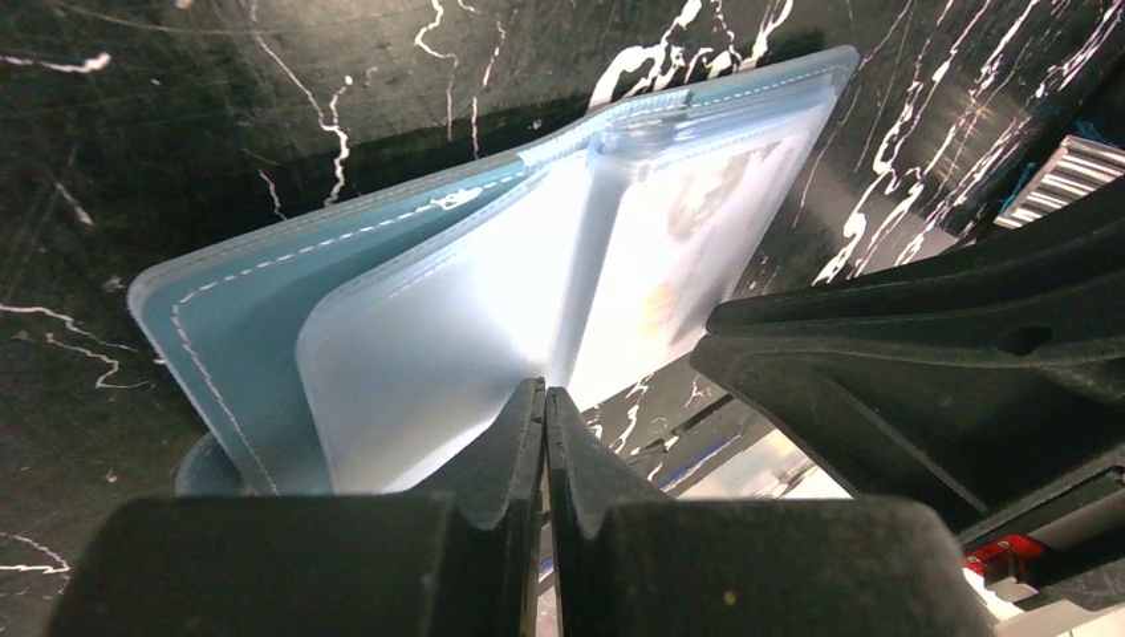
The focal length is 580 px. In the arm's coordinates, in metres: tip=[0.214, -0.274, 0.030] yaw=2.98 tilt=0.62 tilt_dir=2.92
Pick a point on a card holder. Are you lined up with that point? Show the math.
Card holder: pixel (377, 272)
Spot straight below the gripper: (516, 359)
Gap right in the picture ≈ -0.031 m
Gap up in the picture ≈ 0.063 m
Picture right, in the arm's axes = (cos(yaw), sin(yaw)) = (cos(2.98), sin(2.98)) = (-0.987, 0.161)
Picture up, in the arm's axes = (-sin(yaw), cos(yaw)) = (-0.161, -0.987)
Move = gap right · picture right + gap up · picture up = -0.031 · (-0.987, 0.161) + 0.063 · (-0.161, -0.987) = (0.020, -0.067) m
New position = tip + move = (0.214, -0.274) + (0.020, -0.067) = (0.234, -0.341) m
Distance to move = √(0.020² + (-0.067)²) = 0.070 m
Lined up (within 0.02 m)? 0.070 ≥ 0.02, so no
